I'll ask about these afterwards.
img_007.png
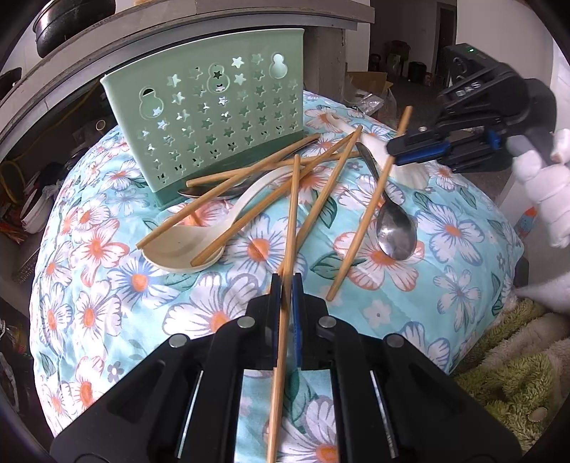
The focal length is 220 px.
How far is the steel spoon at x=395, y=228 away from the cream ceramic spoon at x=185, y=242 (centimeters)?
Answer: Going straight from the steel spoon at x=395, y=228 to the cream ceramic spoon at x=185, y=242 covers 16.5 centimetres.
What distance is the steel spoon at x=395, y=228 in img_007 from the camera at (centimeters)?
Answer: The steel spoon at x=395, y=228 in img_007 has a depth from the camera of 16.0 centimetres.
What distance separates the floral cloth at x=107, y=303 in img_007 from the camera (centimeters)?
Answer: Along the camera's viewing axis, the floral cloth at x=107, y=303 in img_007 is 11.7 centimetres out.
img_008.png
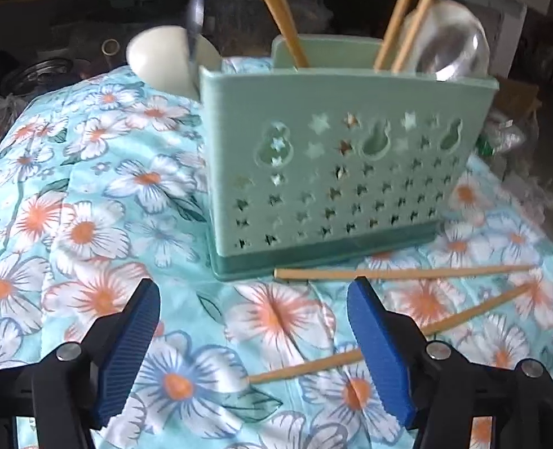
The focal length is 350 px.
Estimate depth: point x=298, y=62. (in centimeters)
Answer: The distance from the camera to point x=298, y=62 is 18.8 centimetres.
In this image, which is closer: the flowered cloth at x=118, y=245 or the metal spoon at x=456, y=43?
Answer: Of the two, the flowered cloth at x=118, y=245 and the metal spoon at x=456, y=43, the one nearest the camera is the metal spoon.
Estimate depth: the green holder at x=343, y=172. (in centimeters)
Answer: From the lens, the green holder at x=343, y=172 is about 19.5 centimetres away.
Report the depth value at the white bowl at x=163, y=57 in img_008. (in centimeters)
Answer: Measured from the camera, the white bowl at x=163, y=57 in img_008 is 16.8 centimetres away.
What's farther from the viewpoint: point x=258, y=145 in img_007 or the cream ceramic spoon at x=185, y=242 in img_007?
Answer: When point x=258, y=145 in img_007 and the cream ceramic spoon at x=185, y=242 in img_007 are compared by camera distance, the farther is point x=258, y=145 in img_007.
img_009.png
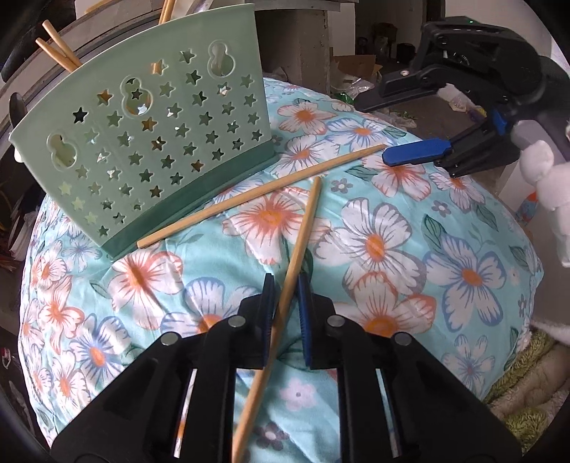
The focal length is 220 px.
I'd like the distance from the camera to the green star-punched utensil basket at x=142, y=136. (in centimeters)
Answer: The depth of the green star-punched utensil basket at x=142, y=136 is 9.5 centimetres.
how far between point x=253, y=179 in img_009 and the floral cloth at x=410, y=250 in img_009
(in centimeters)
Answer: The distance separating point x=253, y=179 in img_009 and the floral cloth at x=410, y=250 in img_009 is roughly 11.7 centimetres.
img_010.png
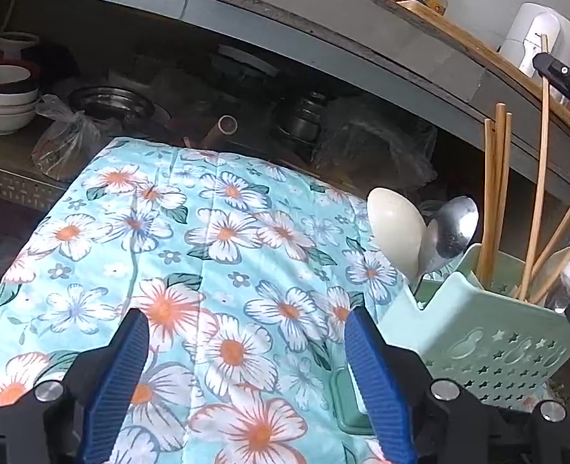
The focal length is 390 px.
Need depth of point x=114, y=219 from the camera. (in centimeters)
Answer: Seen from the camera, point x=114, y=219 lies at a depth of 31.8 centimetres.
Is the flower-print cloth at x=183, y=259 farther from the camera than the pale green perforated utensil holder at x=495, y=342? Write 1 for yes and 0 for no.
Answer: 1
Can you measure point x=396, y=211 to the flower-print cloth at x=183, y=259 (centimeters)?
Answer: The 3D distance between point x=396, y=211 and the flower-print cloth at x=183, y=259 comes to 16.7 centimetres.
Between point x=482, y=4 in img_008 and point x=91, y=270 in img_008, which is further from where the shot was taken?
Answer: From the camera's viewpoint, the farther of point x=91, y=270 in img_008 and point x=482, y=4 in img_008 is point x=482, y=4 in img_008.
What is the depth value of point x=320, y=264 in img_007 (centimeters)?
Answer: The range from the camera to point x=320, y=264 in img_007 is 14.5 centimetres.
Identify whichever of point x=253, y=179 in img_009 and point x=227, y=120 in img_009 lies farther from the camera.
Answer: Between point x=253, y=179 in img_009 and point x=227, y=120 in img_009, the more distant from the lens is point x=253, y=179 in img_009.
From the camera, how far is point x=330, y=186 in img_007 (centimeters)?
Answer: Point x=330, y=186 in img_007 lies at roughly 18.5 centimetres from the camera.
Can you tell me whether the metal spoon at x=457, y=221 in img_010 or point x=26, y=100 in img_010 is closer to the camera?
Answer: Of the metal spoon at x=457, y=221 in img_010 and point x=26, y=100 in img_010, the shallower in depth is the metal spoon at x=457, y=221 in img_010.
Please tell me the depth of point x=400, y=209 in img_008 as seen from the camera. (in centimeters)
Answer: Relative to the camera, point x=400, y=209 in img_008 sits at a depth of 23.3 centimetres.
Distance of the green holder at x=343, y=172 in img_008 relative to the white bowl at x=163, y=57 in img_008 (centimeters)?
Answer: The distance from the white bowl at x=163, y=57 in img_008 to the green holder at x=343, y=172 in img_008 is 12.2 centimetres.
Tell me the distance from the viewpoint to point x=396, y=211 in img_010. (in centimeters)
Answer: Point x=396, y=211 in img_010 appears at a camera distance of 23.7 centimetres.
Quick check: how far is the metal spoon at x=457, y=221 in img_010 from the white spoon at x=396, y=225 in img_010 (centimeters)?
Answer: Straight-line distance, the metal spoon at x=457, y=221 in img_010 to the white spoon at x=396, y=225 in img_010: 3.8 centimetres.
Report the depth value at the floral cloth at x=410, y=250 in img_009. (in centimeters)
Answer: The floral cloth at x=410, y=250 in img_009 appears at a camera distance of 11.2 centimetres.
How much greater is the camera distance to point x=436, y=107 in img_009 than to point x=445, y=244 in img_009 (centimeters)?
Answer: Taking point x=445, y=244 in img_009 as the reference, point x=436, y=107 in img_009 is farther away by 136.6 centimetres.
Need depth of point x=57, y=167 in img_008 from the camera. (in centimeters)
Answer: The picture puts point x=57, y=167 in img_008 at a depth of 26.4 centimetres.
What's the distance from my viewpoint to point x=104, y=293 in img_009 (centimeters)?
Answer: Point x=104, y=293 in img_009 lies at roughly 10.4 centimetres from the camera.
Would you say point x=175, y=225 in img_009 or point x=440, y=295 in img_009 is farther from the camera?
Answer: Of point x=175, y=225 in img_009 and point x=440, y=295 in img_009, the camera is farther from point x=175, y=225 in img_009.
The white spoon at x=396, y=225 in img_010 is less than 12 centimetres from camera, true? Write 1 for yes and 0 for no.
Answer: 0
